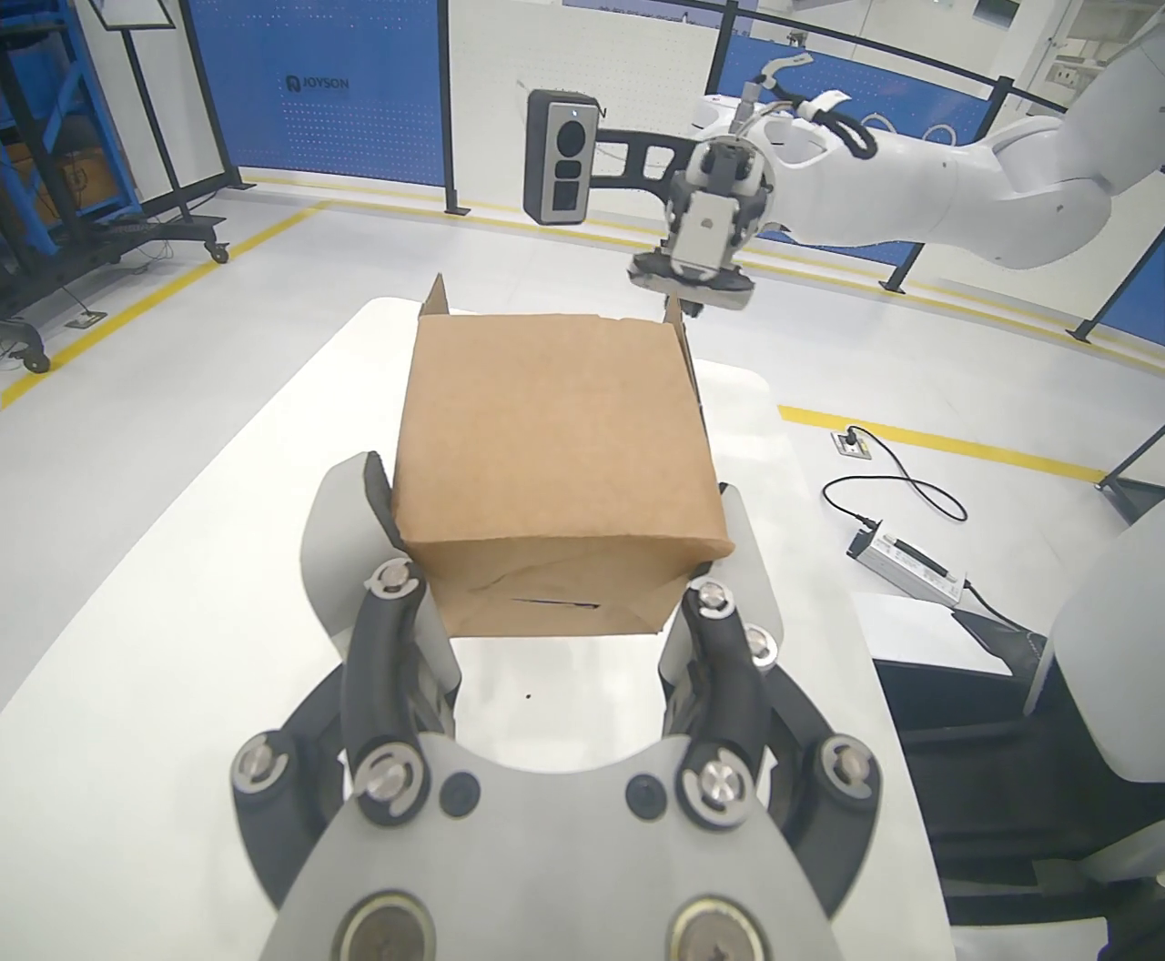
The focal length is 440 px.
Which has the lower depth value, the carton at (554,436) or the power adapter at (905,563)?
the carton
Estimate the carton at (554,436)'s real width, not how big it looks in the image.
7.8 centimeters
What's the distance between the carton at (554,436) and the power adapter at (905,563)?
137.1 centimeters
